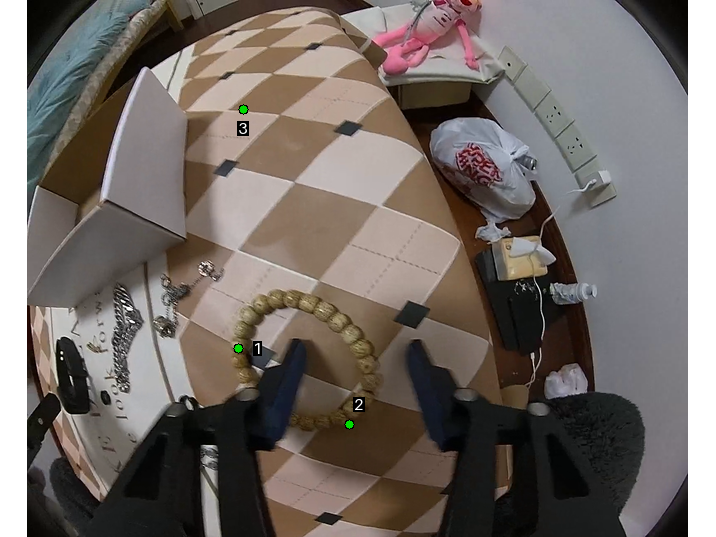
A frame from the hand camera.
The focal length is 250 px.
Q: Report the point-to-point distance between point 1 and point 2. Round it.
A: 0.07 m
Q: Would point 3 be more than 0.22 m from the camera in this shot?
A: no
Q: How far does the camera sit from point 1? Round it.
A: 0.13 m
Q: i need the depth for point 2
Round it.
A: 0.12 m
